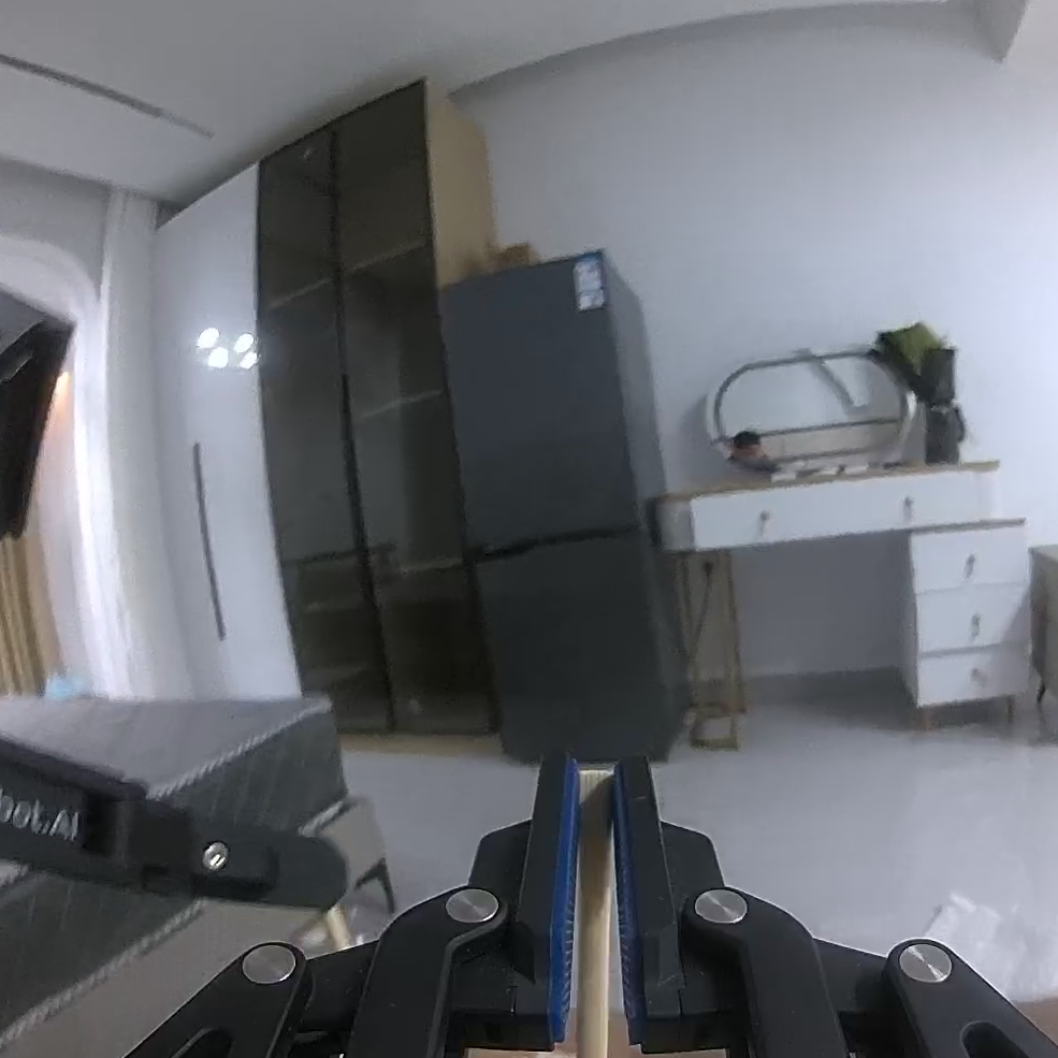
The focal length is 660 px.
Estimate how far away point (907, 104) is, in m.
1.67
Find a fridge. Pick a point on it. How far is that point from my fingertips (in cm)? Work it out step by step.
Where the fingertips would meet: at (602, 784), depth ≈ 12.9 cm
Fridge: at (558, 445), depth ≈ 168.4 cm
Ahead = object depth - fingertip depth = 168.4 - 12.9 = 155.5 cm
Right of the fingertips ≈ -10.1 cm
Down from the fingertips ≈ -44.4 cm
Total distance = √(ahead² + right² + down²) = √(155.5² + (-10.1)² + (-44.4)²) = 162.0 cm
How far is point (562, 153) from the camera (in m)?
2.05
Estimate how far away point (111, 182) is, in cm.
180.2
